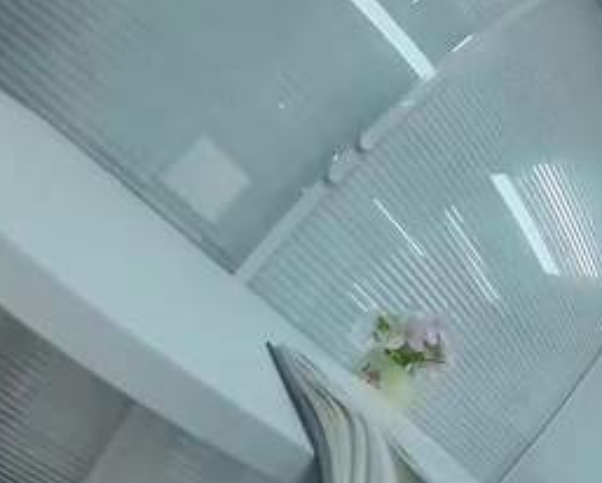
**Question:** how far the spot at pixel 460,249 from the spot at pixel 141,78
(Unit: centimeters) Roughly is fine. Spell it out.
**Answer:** seventy-seven centimetres

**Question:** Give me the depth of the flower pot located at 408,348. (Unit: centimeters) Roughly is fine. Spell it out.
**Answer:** fifty-two centimetres

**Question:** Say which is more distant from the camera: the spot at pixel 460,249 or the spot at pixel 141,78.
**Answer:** the spot at pixel 460,249

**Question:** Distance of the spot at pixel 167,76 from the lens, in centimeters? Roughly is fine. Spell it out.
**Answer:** sixty-nine centimetres

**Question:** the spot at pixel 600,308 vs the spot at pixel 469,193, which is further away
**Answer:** the spot at pixel 600,308

